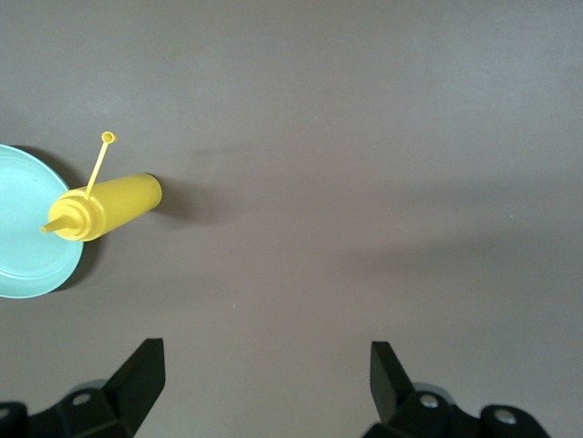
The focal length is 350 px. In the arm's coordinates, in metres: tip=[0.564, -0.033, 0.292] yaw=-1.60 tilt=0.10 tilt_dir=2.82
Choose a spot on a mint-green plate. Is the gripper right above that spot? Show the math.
Mint-green plate: pixel (37, 260)
Where the gripper would land: (289, 219)
Gap right in the image ≈ -0.337 m
Gap up in the image ≈ -0.054 m
Image right, in the arm's axes = (cos(yaw), sin(yaw)) = (cos(-1.60), sin(-1.60)) = (-0.029, -1.000)
Image up, in the arm's axes = (-sin(yaw), cos(yaw)) = (1.000, -0.029)
Move = gap right · image right + gap up · image up = -0.337 · (-0.029, -1.000) + (-0.054) · (1.000, -0.029) = (-0.044, 0.339) m
Target = tip + move = (0.564, -0.033) + (-0.044, 0.339) = (0.520, 0.306) m
Length of the move = √((-0.044)² + 0.339²) = 0.342 m
Lined up (within 0.02 m)? 0.342 ≥ 0.02, so no
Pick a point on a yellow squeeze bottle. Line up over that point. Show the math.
Yellow squeeze bottle: pixel (92, 210)
Where the gripper would land: (289, 219)
Gap right in the image ≈ -0.168 m
Gap up in the image ≈ 0.039 m
Image right, in the arm's axes = (cos(yaw), sin(yaw)) = (cos(-1.60), sin(-1.60)) = (-0.029, -1.000)
Image up, in the arm's axes = (-sin(yaw), cos(yaw)) = (1.000, -0.029)
Move = gap right · image right + gap up · image up = -0.168 · (-0.029, -1.000) + 0.039 · (1.000, -0.029) = (0.044, 0.167) m
Target = tip + move = (0.564, -0.033) + (0.044, 0.167) = (0.608, 0.134) m
Length of the move = √(0.044² + 0.167²) = 0.173 m
Lined up to begin with (within 0.02 m)? 0.173 ≥ 0.02, so no
